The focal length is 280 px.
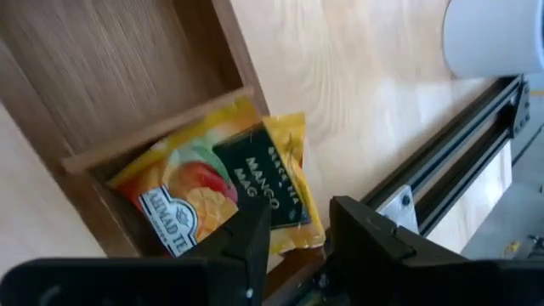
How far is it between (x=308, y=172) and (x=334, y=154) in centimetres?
3.0

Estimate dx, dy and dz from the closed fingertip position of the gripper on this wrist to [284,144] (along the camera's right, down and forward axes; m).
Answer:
(-0.006, -0.022, 0.005)

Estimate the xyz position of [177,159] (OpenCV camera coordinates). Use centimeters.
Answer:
(-4.0, 0.2, 11.3)

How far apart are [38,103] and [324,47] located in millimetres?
173

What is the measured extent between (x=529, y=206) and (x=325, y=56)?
178.41 inches

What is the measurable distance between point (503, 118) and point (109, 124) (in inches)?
18.82

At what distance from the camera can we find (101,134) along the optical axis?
0.131 metres

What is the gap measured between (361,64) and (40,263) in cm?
23.7

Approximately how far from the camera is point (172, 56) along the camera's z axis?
145mm

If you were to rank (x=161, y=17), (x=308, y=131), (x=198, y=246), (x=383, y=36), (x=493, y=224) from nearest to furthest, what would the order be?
(x=198, y=246)
(x=161, y=17)
(x=308, y=131)
(x=383, y=36)
(x=493, y=224)

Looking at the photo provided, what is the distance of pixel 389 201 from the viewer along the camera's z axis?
22.9 cm

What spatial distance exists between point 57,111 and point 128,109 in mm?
29

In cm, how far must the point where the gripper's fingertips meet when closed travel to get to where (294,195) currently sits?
0.9

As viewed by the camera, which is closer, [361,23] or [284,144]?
[284,144]

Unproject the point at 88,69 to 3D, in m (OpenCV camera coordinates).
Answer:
(-0.086, -0.039, 0.126)

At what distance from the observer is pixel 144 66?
0.139 m

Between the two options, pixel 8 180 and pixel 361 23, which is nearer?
pixel 8 180

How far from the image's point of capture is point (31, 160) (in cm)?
11.8

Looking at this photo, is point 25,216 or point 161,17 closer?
point 25,216

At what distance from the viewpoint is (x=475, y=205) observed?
15.10 inches

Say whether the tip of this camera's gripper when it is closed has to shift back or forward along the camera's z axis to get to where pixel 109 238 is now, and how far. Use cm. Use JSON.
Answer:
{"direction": "forward", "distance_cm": 2.7}

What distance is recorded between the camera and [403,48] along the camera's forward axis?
10.17 inches

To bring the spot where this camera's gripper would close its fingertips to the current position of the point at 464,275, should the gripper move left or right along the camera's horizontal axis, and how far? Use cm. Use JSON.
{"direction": "right", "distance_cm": 1.8}

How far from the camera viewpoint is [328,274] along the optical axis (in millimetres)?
200

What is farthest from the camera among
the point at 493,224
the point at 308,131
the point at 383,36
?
the point at 493,224

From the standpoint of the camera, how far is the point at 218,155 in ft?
0.376

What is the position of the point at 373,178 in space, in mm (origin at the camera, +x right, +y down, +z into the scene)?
(92, 23, 252)
